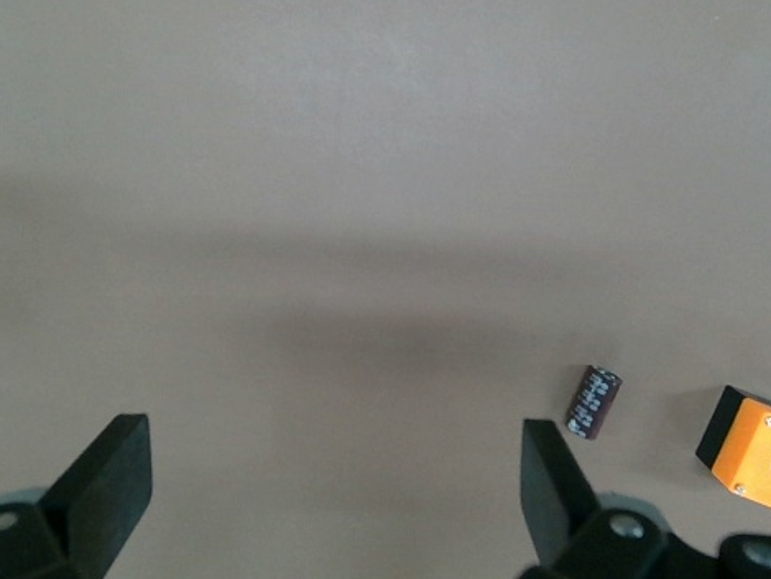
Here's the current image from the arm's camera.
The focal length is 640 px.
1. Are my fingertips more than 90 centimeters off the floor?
No.
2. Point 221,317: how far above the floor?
0.0 centimeters.
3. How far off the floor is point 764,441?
6.0 centimeters.
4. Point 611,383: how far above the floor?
2.8 centimeters.
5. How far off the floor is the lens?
58.4 centimeters.
